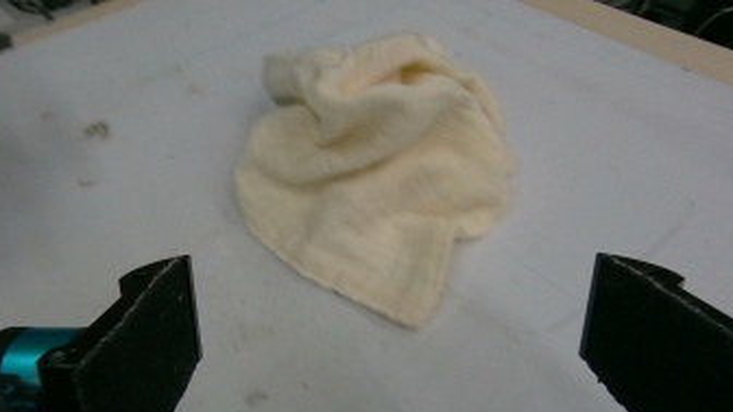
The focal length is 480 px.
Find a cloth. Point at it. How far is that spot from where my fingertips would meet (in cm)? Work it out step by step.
Where the fingertips would meet: pixel (377, 288), depth ≈ 11.2 cm
Cloth: pixel (385, 177), depth ≈ 23.9 cm
Forward = object depth − fingertip depth = 23.9 − 11.2 = 12.7 cm
Right of the fingertips ≈ 1.4 cm
Down from the fingertips ≈ -4.8 cm
Distance = √(forward² + right² + down²) = √(12.7² + 1.4² + (-4.8)²) = 13.6 cm
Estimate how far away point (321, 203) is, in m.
0.25
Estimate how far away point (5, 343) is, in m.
0.07
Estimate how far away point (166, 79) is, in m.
0.36
